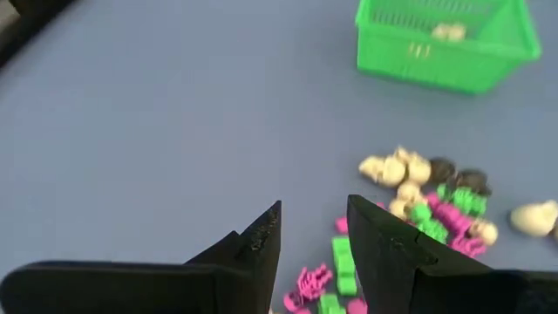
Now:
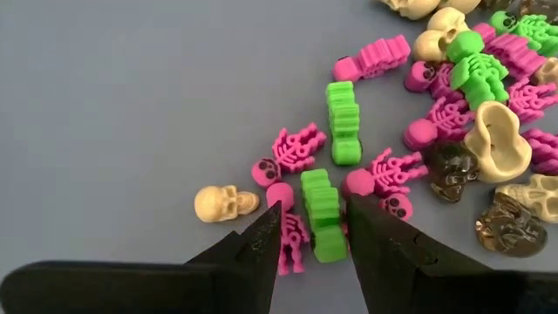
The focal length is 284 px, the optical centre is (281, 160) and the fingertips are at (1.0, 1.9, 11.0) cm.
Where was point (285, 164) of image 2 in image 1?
[306, 296]
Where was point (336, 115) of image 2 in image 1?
[339, 261]
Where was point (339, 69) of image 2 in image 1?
[339, 225]
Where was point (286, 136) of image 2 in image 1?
[306, 273]
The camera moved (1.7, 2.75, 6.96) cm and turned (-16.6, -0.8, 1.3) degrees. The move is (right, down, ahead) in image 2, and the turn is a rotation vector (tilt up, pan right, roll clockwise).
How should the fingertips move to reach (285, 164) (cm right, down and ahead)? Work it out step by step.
In image 1: (306, 296)
Lens distortion: small
Without the rotation = (306, 296) rotated by (16.6, 0.8, -1.3) degrees = (310, 204)
Shift in y = 204 - 164 = 40 px
Pixels from centre = 204 - 160 = 44 px
Depth = (focal length × move down - pixels from centre × move ahead) / shift = (284 × 2.75 - 44 × 6.96) / 40 = (781 - 306.24) / 40 = 474.76 / 40 = 11.9 cm
Right of the camera = (x - centre x) × depth / focal length = (285 - 281) × 11.9 / 284 = 0.2 cm
Down from the camera = (y - centre y) × depth / focal length = (164 - 160) × 11.9 / 284 = 0.2 cm
Offset = (right, down, depth) - fingertips = (0.2, 0.2, 11.9) - (1.0, 1.9, 11.0) = (-0.8, -1.7, 0.9) cm
Between the fingers? maybe
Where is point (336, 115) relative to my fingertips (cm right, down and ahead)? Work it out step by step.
In image 1: (339, 261)
Lens distortion: small
Without the rotation = (339, 261) rotated by (16.6, 0.8, -1.3) degrees = (341, 174)
Shift in y = 174 - 115 = 59 px
Pixels from centre = 174 - 160 = 14 px
Depth = (focal length × move down - pixels from centre × move ahead) / shift = (284 × 2.75 - 14 × 6.96) / 59 = (781 - 97.44) / 59 = 683.56 / 59 = 11.6 cm
Right of the camera = (x - centre x) × depth / focal length = (336 - 281) × 11.6 / 284 = 2.2 cm
Down from the camera = (y - centre y) × depth / focal length = (115 - 160) × 11.6 / 284 = -1.8 cm
Offset = (right, down, depth) - fingertips = (2.2, -1.8, 11.6) - (1.0, 1.9, 11.0) = (1.2, -3.7, 0.6) cm
Between the fingers? no
